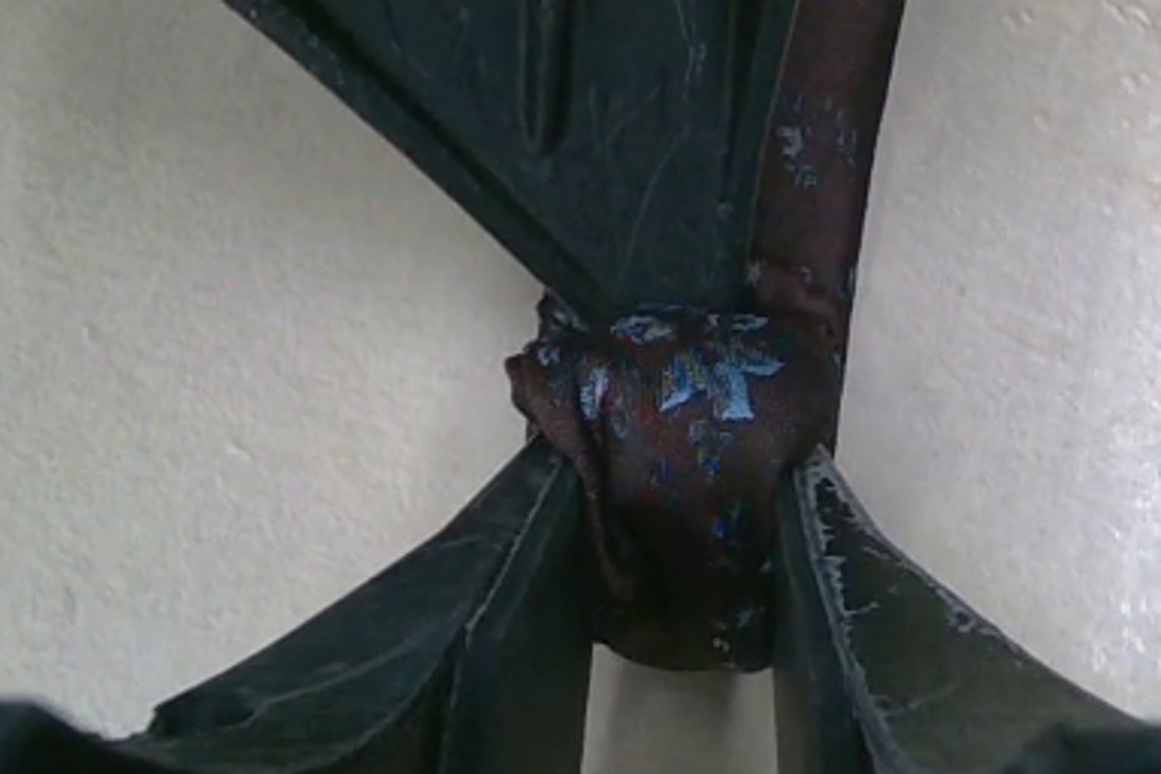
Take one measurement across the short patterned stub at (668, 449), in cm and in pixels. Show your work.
Physical span ~ 4.2 cm
Edges: (656, 662), (676, 312)
Apparent span = sqrt((676 - 656)**2 + (662 - 312)**2) = 351 px
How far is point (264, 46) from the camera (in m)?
0.178
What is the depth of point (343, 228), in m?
0.174
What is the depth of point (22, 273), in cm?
17.0
